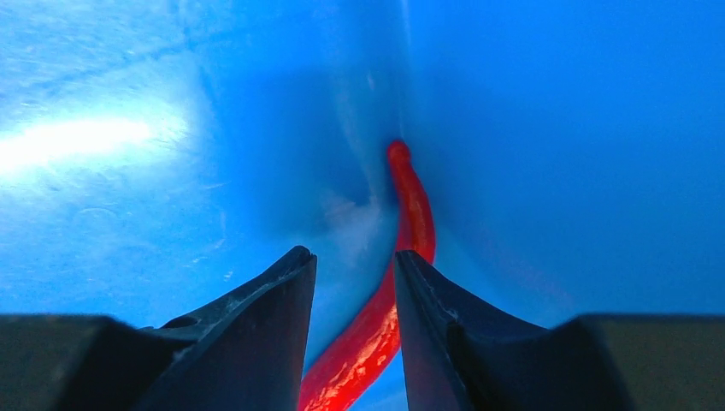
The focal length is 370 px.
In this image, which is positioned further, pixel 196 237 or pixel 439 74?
pixel 196 237

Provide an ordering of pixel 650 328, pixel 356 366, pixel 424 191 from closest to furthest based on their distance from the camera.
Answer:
pixel 650 328 → pixel 424 191 → pixel 356 366

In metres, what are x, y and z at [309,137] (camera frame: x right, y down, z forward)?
(-0.018, -0.025, 0.137)

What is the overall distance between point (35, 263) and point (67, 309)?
0.026 m

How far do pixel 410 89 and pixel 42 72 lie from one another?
0.369ft

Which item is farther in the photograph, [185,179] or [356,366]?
[356,366]

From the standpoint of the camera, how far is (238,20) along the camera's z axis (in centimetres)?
10.9

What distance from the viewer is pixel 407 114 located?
142 mm

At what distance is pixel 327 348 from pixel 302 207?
96mm

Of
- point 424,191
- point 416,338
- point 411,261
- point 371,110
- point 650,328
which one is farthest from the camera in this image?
point 424,191

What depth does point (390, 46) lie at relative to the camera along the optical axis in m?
0.126

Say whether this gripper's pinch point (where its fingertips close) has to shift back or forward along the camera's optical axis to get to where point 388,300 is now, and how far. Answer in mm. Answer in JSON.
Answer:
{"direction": "forward", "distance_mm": 34}

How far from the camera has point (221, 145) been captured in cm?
12.8

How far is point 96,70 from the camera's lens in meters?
0.105

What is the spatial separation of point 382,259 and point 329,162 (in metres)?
0.063

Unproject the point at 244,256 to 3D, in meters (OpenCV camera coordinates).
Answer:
(-0.049, 0.023, 0.158)

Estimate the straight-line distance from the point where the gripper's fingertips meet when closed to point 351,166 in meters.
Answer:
0.033

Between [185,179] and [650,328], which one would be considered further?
[185,179]

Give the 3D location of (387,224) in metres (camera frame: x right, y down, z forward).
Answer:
(0.013, 0.010, 0.173)

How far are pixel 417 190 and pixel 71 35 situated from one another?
126mm

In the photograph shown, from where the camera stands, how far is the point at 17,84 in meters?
0.101

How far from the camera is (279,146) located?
0.443 ft

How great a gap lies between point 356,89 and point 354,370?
0.139m

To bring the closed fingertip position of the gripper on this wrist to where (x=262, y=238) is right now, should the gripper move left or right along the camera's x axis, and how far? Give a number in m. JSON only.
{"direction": "left", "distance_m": 0.038}

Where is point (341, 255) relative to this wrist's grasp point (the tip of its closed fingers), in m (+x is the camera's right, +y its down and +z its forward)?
(-0.006, 0.006, 0.026)

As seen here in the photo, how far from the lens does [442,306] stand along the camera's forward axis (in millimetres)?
81

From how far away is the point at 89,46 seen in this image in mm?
101
